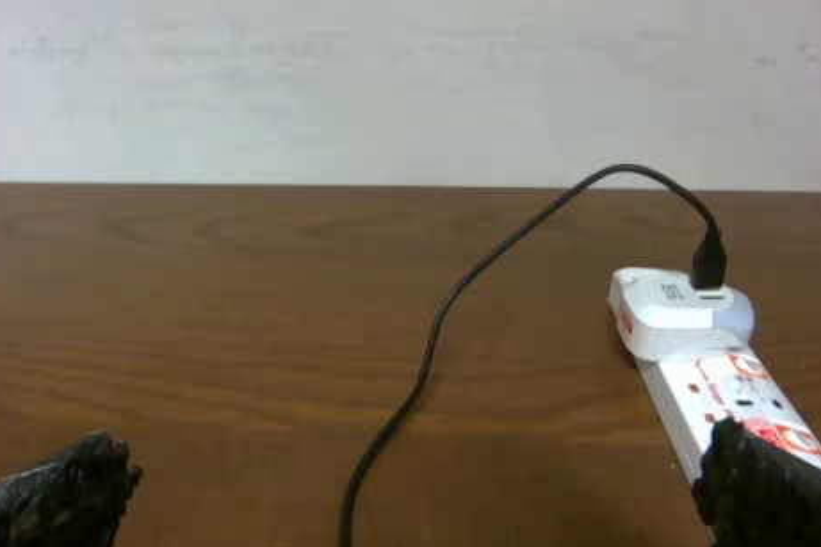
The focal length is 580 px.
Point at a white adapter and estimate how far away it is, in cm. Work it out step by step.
Pixel: (684, 326)
Endpoints: (658, 414), (759, 360)
Apparent size = √((759 − 658)² + (414 − 360)²) = 115 px
Actual size ≈ 6.6 cm
Distance from the camera = focal length × actual size ÷ apparent size = 580 × 6.6 ÷ 115 = 33.3 cm
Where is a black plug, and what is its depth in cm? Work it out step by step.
Pixel: (709, 264)
Endpoints: (708, 230), (708, 289)
Apparent size = 289 − 230 = 59 px
Actual size ≈ 3.3 cm
Distance from the camera = focal length × actual size ÷ apparent size = 580 × 3.3 ÷ 59 = 32.4 cm
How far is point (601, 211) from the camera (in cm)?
55.1
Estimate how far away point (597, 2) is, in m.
0.52
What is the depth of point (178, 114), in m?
0.60
